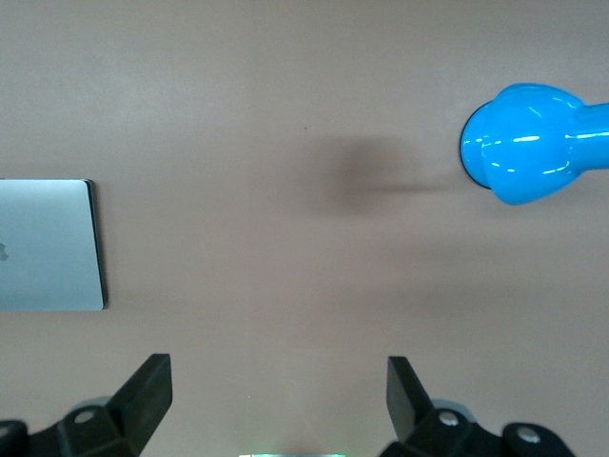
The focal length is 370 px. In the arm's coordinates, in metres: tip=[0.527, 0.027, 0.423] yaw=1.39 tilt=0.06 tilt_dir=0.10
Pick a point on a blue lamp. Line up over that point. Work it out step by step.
Blue lamp: pixel (534, 138)
Where the gripper would land: (292, 220)
Offset right in the picture ≈ 0.218 m
Offset up in the picture ≈ 0.108 m
Picture right, in the arm's axes = (cos(yaw), sin(yaw)) = (cos(1.39), sin(1.39)) = (0.180, 0.984)
Picture up, in the arm's axes = (-sin(yaw), cos(yaw)) = (-0.984, 0.180)
Move = offset right · picture right + offset up · picture up = 0.218 · (0.180, 0.984) + 0.108 · (-0.984, 0.180) = (-0.067, 0.234) m
Goal = tip + move = (0.527, 0.027) + (-0.067, 0.234) = (0.460, 0.261) m
Length of the move = √((-0.067)² + 0.234²) = 0.243 m
Lined up before the move (within 0.02 m)? 0.243 ≥ 0.02, so no
